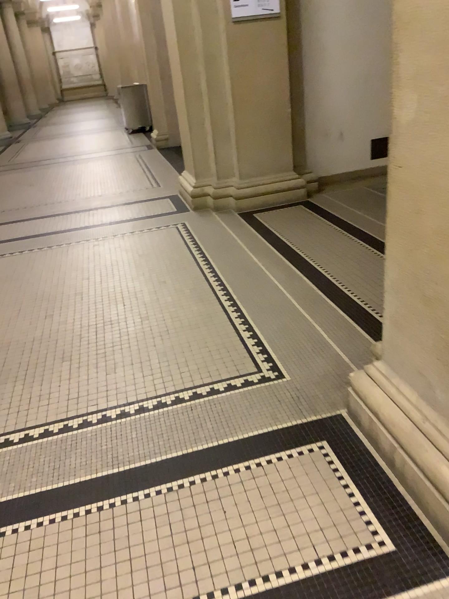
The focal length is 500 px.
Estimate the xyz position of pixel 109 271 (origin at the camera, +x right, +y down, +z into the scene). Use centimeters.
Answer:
(-85, -16, 371)

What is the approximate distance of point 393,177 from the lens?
142cm

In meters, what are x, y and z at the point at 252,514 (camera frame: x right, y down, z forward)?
(0.09, 0.71, 1.60)

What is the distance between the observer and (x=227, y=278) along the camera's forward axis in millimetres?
3342

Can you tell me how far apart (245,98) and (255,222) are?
1121 mm

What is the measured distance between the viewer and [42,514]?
168 cm

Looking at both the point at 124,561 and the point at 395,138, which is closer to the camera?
the point at 395,138

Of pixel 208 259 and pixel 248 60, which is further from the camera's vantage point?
pixel 248 60

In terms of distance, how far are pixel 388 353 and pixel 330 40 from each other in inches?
154

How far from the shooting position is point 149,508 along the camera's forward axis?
1666mm

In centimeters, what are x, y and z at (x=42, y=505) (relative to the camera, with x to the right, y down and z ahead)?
(-63, 73, 172)

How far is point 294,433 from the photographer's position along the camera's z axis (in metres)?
1.92

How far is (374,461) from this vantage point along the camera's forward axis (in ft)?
5.73

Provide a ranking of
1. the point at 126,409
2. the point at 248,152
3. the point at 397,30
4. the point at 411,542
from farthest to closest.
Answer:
the point at 248,152 > the point at 126,409 > the point at 411,542 > the point at 397,30

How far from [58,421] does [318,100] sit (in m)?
3.96

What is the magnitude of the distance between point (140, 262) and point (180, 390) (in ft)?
5.82

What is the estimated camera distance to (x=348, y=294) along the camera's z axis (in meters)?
2.89

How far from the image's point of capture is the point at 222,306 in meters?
2.97

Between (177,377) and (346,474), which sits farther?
(177,377)

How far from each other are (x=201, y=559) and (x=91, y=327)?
1.70 meters

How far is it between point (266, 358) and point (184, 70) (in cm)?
329

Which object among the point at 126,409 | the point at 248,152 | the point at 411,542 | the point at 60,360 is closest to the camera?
the point at 411,542

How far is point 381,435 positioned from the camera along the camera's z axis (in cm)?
172
